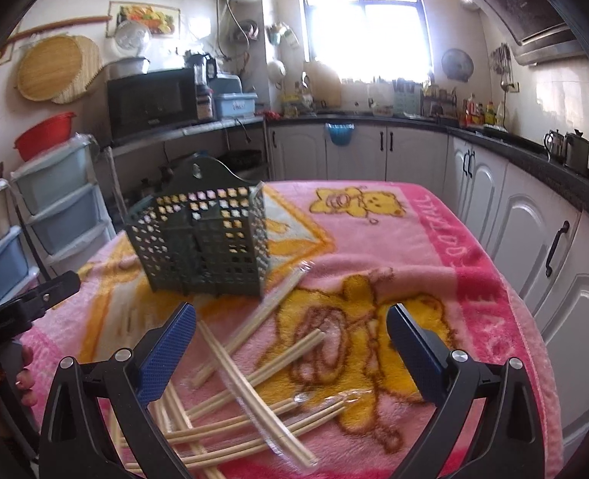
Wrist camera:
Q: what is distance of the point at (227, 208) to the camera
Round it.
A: 0.29 meters
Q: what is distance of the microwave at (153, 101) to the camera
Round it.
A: 0.67 meters
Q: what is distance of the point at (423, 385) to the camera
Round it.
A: 0.06 meters
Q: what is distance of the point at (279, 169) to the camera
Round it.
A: 1.70 meters
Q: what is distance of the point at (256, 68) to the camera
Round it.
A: 1.55 meters
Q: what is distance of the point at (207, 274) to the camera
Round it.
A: 0.27 meters
